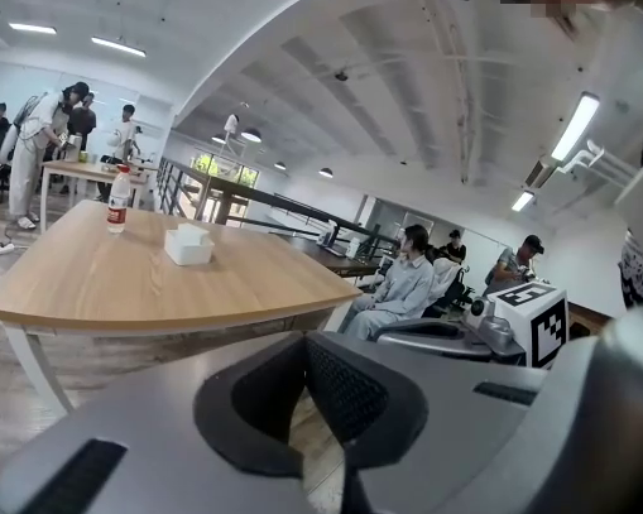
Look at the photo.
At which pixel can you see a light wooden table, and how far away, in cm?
[156, 283], 36 cm

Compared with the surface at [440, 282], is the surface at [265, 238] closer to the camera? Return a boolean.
true

